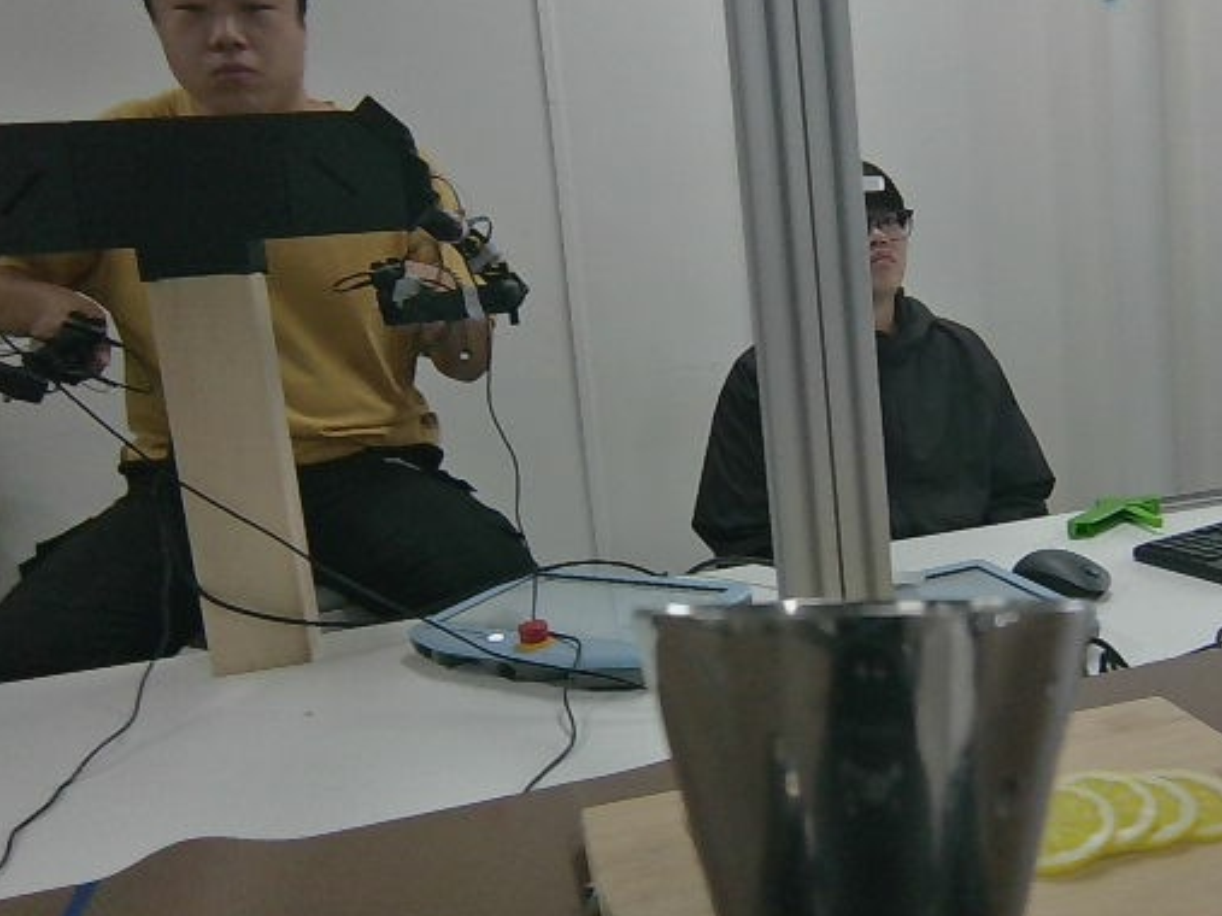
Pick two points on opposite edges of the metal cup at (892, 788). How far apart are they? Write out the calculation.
Real size ≈ 5.4 cm
Endpoints: (680, 788), (1049, 788)
Apparent size = 1049 − 680 = 369 px
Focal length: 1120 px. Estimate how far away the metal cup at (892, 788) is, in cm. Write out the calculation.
Distance from the camera = focal length × real size / apparent size = 1120 × 5.4 / 369 = 16.4 cm
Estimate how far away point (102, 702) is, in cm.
107.3
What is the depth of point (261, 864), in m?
0.551
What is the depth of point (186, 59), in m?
1.343
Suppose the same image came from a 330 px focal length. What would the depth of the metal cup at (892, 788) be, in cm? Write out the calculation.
Distance from the camera = focal length × real size / apparent size = 330 × 5.4 / 369 = 4.8 cm
